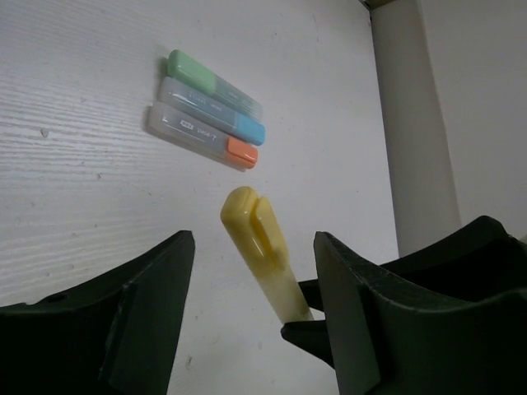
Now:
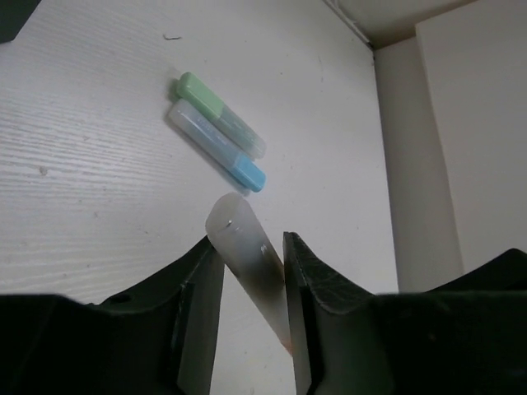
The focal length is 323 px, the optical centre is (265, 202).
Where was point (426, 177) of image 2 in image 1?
[424, 139]
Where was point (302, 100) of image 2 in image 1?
[298, 62]
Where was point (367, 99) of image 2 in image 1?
[364, 61]
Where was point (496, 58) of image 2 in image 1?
[497, 11]
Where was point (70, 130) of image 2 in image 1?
[67, 92]
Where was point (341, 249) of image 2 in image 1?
[341, 212]
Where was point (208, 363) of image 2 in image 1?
on the gripper
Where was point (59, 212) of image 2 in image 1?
[63, 174]
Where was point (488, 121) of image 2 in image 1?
[488, 78]
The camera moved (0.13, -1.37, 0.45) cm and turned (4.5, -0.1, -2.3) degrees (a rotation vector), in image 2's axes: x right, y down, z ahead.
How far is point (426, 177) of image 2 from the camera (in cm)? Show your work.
Match in image 1: (424, 139)
Lens distortion: small
With the camera's turn undone = (424, 139) rotated by (-4.5, 0.1, 2.3) degrees = (425, 171)
Shift in y = 171 - 177 = -6 px, too small to triangulate
Estimated depth ~ 71.4 cm
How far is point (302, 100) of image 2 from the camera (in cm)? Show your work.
Match in image 1: (298, 62)
Lens distortion: small
With the camera's turn undone = (298, 62) rotated by (-4.5, 0.1, 2.3) degrees = (303, 93)
Shift in y = 93 - 100 = -7 px, too small to triangulate
Estimated depth ~ 45.2 cm
